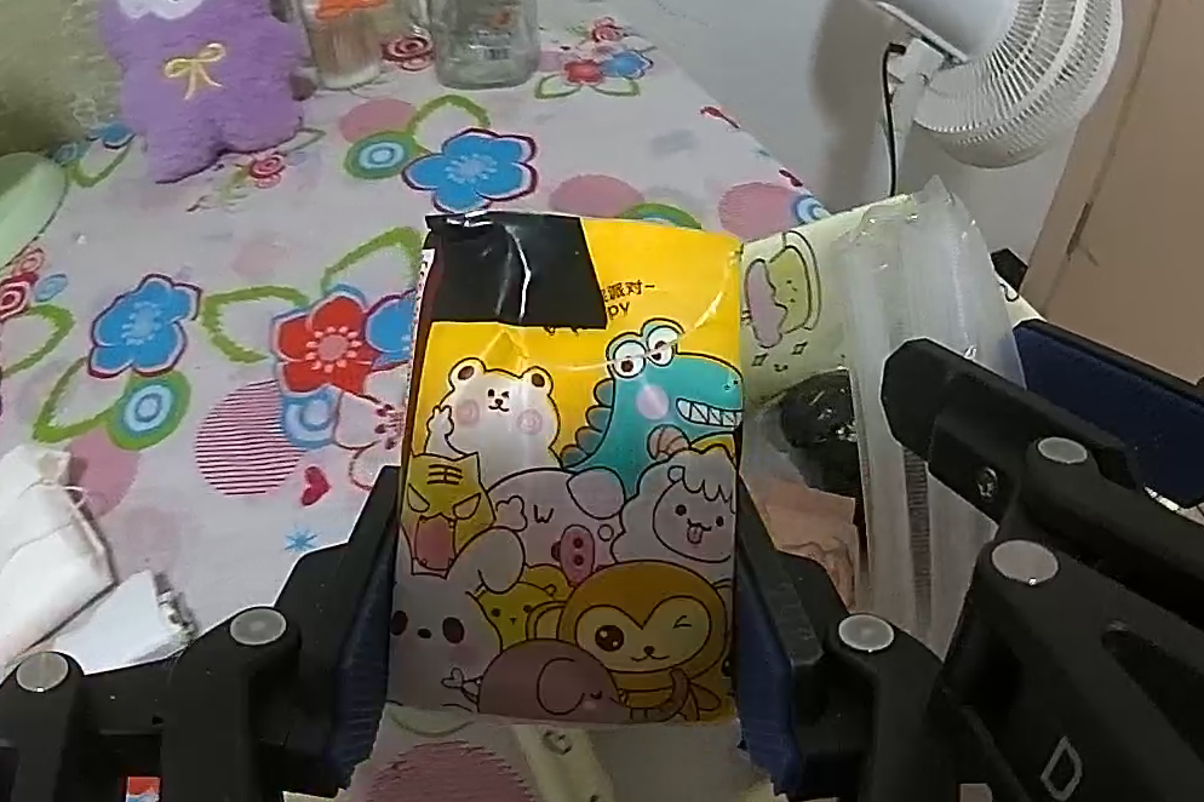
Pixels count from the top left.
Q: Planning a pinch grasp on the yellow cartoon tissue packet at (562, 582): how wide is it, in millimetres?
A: 45
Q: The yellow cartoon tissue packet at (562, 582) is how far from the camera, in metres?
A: 0.093
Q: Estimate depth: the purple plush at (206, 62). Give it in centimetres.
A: 45.1
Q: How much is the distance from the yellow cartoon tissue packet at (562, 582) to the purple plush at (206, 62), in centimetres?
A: 47.2
